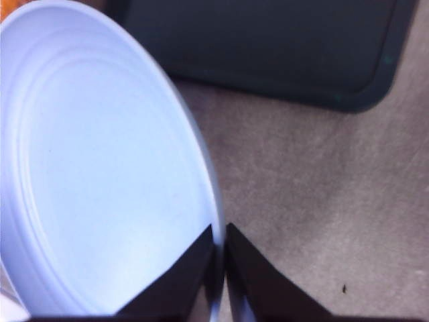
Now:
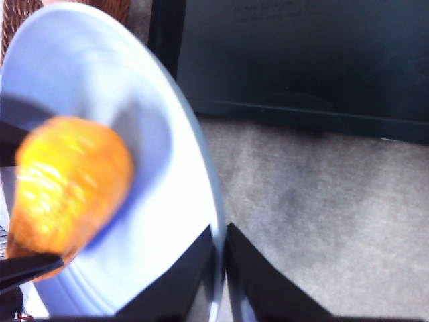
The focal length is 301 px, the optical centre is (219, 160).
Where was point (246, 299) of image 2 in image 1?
on the gripper
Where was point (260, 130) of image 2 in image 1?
[200, 88]
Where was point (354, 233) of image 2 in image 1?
[260, 162]
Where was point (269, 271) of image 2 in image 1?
on the gripper
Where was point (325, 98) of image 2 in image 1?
[251, 70]
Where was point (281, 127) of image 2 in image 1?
[217, 88]
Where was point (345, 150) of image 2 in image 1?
[260, 106]
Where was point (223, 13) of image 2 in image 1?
out of view
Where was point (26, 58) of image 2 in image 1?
out of view
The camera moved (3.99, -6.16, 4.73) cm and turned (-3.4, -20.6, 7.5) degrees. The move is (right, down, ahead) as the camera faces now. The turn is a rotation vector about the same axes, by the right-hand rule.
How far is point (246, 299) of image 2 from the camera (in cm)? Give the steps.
In image 1: it moves with the camera, so can't triangulate
Depth by eye ≈ 7.7 cm
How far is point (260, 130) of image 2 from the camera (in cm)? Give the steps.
In image 1: (200, 88)
Lens distortion: small
With the camera's turn undone = (200, 88) rotated by (3.4, 20.6, -7.5) degrees = (300, 61)
Parallax in y = 61 - 130 = -69 px
Pixels from centre = 61 - 160 = -99 px
Depth = (focal length * move down - pixels from centre * move ahead) / parallax = (301 * (-6.16) - (-99) * 4.73) / (-69) = (-1854.16 - (-468.27)) / (-69) = -1385.89 / (-69) = 20.1 cm
